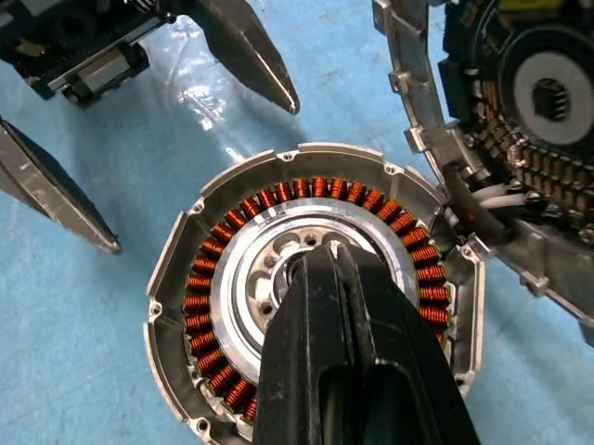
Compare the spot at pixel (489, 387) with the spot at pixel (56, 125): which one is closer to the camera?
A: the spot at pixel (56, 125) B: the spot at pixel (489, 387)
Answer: B
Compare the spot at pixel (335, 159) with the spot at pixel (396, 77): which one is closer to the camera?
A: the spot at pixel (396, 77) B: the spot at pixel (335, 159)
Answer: A
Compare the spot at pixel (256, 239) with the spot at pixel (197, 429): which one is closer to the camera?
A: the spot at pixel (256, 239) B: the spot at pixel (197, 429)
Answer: B
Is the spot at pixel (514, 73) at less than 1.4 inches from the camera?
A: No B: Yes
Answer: A
